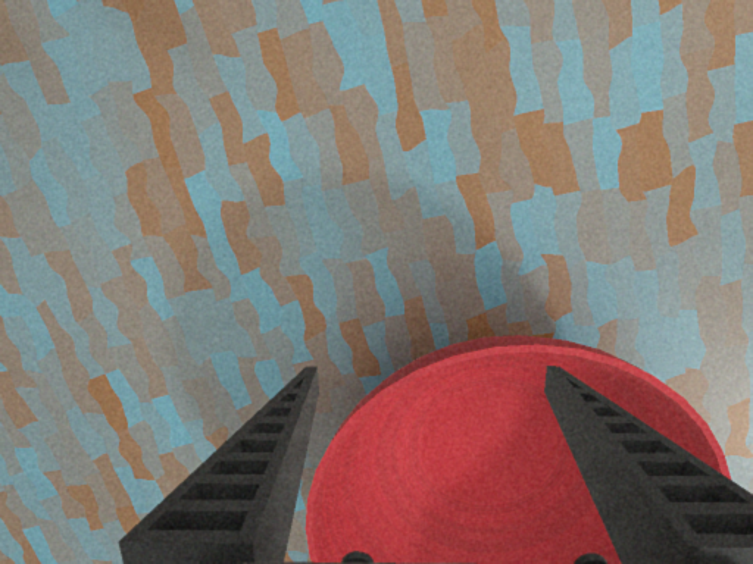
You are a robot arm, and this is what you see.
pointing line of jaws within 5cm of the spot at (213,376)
No

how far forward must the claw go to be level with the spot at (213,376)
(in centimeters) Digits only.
10.8

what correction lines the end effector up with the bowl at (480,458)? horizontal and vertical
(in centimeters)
3.9 to the right / 10.8 down

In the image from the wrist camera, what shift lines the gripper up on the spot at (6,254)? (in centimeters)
20.8 to the left / 0.7 up

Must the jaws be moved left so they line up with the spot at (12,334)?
Yes

